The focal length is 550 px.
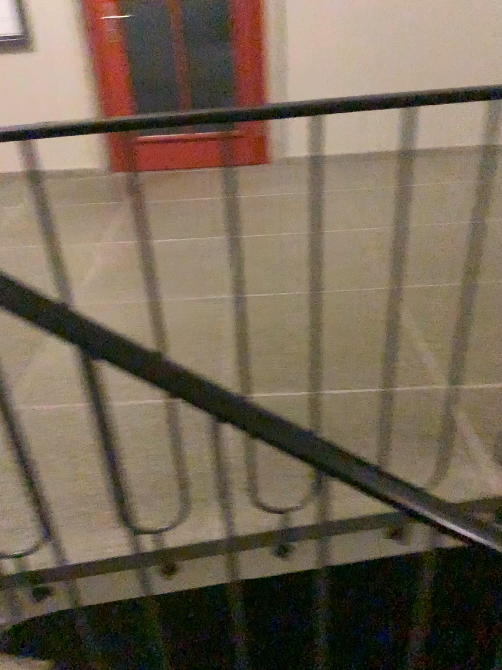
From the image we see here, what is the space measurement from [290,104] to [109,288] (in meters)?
1.56

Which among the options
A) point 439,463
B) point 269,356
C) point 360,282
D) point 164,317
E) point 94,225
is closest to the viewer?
point 439,463

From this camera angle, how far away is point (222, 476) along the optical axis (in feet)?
4.60

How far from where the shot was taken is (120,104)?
12.8ft

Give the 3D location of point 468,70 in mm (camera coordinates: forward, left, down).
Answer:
(3672, -1446, -1702)

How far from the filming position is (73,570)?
104cm

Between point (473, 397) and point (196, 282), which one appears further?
point (196, 282)

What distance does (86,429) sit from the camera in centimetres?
163

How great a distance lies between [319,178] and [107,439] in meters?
2.45

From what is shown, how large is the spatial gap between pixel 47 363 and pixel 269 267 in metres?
1.11

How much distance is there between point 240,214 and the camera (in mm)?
3201

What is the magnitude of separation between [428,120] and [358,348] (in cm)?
300

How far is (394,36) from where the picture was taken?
3689 millimetres

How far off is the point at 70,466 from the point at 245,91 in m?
3.10

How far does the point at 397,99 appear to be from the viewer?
3.19 feet

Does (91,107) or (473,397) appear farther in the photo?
(91,107)

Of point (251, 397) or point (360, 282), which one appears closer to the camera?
point (251, 397)

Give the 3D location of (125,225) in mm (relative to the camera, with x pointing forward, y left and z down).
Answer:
(3139, 705, -581)

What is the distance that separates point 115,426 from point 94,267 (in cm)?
122

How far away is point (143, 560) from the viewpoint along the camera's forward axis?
1.27m

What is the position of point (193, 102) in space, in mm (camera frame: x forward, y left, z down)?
(3828, 390, -1558)

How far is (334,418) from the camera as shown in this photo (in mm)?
1633

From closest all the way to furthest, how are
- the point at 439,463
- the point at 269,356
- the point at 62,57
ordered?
the point at 439,463 → the point at 269,356 → the point at 62,57
